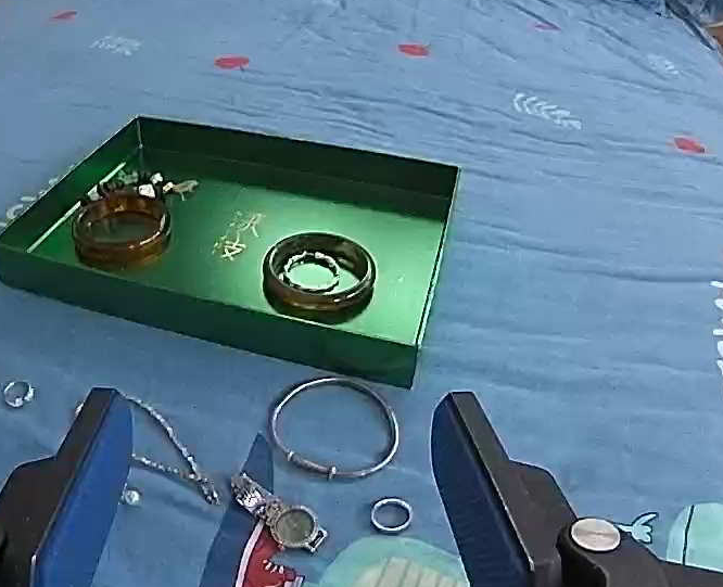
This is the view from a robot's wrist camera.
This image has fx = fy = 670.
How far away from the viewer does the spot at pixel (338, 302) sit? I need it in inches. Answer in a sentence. The spot at pixel (338, 302) has a depth from the camera of 17.0 inches.
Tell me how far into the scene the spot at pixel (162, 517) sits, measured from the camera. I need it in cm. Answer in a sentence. From where the picture was taken, the spot at pixel (162, 517) is about 31.4 centimetres away.
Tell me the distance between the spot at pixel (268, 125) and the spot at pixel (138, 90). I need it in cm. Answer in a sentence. The actual distance between the spot at pixel (268, 125) and the spot at pixel (138, 90) is close to 17.7 centimetres.
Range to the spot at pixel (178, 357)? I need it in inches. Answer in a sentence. Looking through the camera, the spot at pixel (178, 357) is about 15.6 inches away.
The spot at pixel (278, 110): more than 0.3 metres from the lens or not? Yep
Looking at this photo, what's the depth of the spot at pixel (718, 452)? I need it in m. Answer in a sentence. The depth of the spot at pixel (718, 452) is 0.362 metres.
